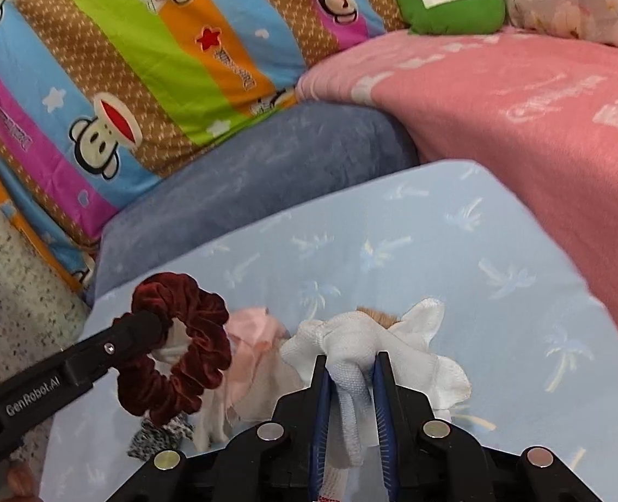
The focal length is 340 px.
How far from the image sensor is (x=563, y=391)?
15.5 cm

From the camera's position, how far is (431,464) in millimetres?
64

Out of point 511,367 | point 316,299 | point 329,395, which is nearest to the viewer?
point 329,395

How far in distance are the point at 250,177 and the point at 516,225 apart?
482 mm

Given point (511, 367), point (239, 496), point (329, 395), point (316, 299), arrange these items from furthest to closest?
point (316, 299), point (511, 367), point (329, 395), point (239, 496)

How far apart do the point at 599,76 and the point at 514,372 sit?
1.881ft

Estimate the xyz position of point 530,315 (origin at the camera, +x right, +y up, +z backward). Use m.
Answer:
(0.161, -0.045, -0.205)

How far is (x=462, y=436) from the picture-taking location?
0.068 meters

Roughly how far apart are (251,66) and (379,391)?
0.917 metres

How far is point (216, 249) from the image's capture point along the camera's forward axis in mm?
453

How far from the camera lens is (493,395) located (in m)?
0.177

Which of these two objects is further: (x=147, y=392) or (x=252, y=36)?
(x=252, y=36)

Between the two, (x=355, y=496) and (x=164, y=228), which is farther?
(x=164, y=228)

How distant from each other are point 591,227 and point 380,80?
498 mm

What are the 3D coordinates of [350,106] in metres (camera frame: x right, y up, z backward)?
(0.086, 0.329, -0.715)

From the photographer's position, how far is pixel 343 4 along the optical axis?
0.789m

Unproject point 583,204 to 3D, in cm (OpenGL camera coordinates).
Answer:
(30.2, 6.2, -28.2)

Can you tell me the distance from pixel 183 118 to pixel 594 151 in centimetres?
86.6

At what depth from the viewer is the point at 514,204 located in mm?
295

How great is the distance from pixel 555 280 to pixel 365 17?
38.94 inches

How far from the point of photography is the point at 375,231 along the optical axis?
1.128 feet

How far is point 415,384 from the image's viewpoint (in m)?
0.130
